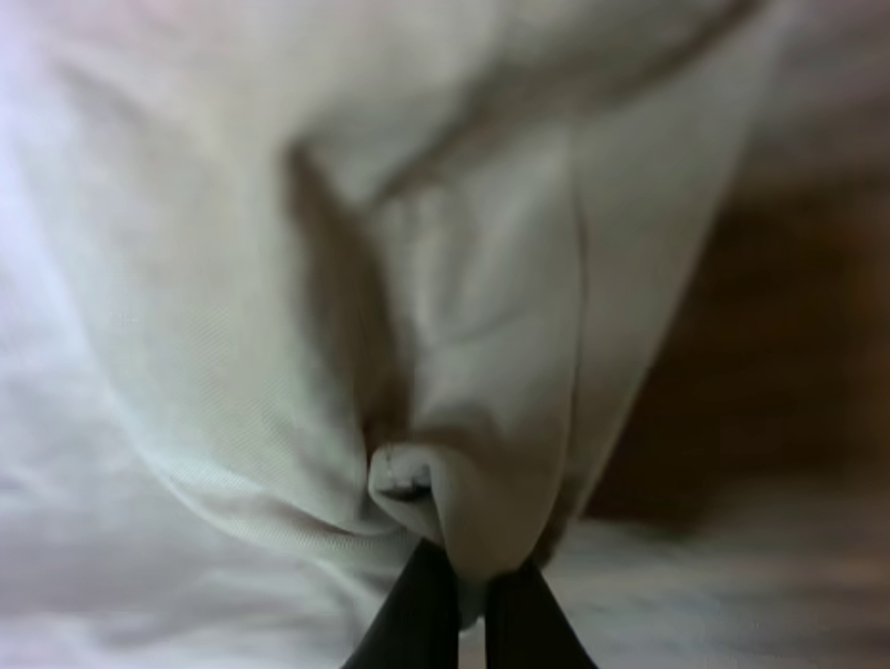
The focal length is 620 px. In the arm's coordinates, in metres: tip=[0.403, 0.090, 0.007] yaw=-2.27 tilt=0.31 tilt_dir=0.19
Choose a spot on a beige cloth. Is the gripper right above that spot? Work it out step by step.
Beige cloth: at (346, 207)
Spot straight below the gripper: (485, 532)
Offset right in the picture ~ -0.025 m
Offset up in the picture ~ 0.053 m
Picture right, in the arm's axes = (cos(yaw), sin(yaw)) = (cos(-2.27), sin(-2.27)) = (-0.644, -0.765)
Picture up, in the arm's axes = (-sin(yaw), cos(yaw)) = (0.765, -0.644)
Move = offset right * picture right + offset up * picture up = -0.025 * (-0.644, -0.765) + 0.053 * (0.765, -0.644) = (0.057, -0.015) m
New position = tip + move = (0.403, 0.090) + (0.057, -0.015) = (0.460, 0.075) m
Distance to move = sqrt(0.057**2 + (-0.015)**2) = 0.059 m
Lined up (within 0.02 m)? 0.059 >= 0.02, so no
